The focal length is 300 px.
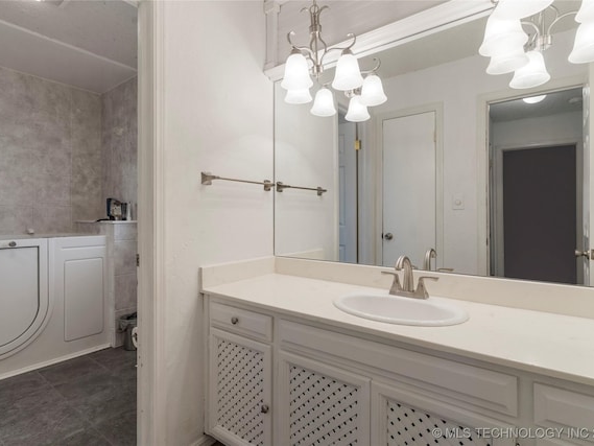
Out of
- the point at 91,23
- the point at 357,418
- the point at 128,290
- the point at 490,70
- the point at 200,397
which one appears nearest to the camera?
the point at 357,418

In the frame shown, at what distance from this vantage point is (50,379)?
204 cm

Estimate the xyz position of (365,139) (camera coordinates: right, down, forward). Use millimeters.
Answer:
(372, -453, 1664)

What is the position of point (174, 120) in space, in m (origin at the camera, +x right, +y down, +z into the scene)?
(-0.55, -0.46, 1.35)

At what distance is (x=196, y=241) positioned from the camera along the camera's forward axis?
4.74 feet

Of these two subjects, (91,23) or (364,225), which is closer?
(364,225)

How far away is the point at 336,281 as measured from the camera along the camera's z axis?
5.38 feet

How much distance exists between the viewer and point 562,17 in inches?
45.3

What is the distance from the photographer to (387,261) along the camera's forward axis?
1544 millimetres

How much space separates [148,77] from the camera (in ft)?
4.20

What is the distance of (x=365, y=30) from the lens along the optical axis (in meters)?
1.50

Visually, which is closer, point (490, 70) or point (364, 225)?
point (490, 70)

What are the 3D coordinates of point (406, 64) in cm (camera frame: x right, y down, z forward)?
(53, -77, 149)

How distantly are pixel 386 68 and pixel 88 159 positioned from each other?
10.3ft

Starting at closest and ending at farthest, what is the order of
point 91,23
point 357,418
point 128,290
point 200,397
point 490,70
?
point 357,418 → point 490,70 → point 200,397 → point 91,23 → point 128,290

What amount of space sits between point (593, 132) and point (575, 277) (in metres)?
0.53

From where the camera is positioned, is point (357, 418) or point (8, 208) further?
point (8, 208)

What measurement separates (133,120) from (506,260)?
3.17 meters

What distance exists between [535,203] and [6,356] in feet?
10.6

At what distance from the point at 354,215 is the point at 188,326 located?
1031mm

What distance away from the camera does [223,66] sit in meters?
1.58

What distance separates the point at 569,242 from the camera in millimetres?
1183

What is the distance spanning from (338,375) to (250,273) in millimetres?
807
